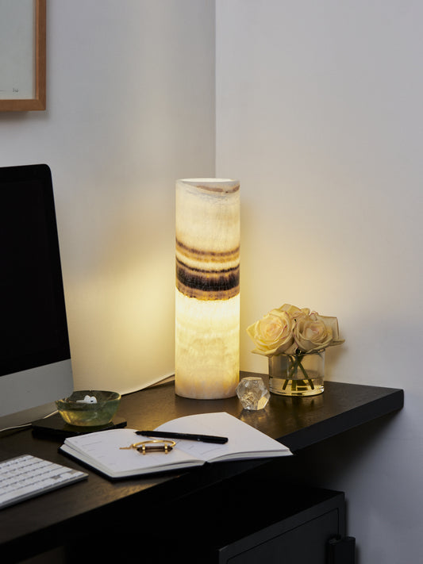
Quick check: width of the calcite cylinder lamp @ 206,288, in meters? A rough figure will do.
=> ~0.1 meters
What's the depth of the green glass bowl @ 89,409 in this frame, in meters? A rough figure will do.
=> ~1.6 meters
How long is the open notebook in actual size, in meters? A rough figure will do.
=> ~0.3 meters
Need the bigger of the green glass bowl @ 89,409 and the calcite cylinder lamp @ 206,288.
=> the calcite cylinder lamp
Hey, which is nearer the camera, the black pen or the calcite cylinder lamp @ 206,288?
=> the black pen
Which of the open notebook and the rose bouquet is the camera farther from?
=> the rose bouquet
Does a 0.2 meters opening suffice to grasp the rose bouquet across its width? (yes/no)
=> yes
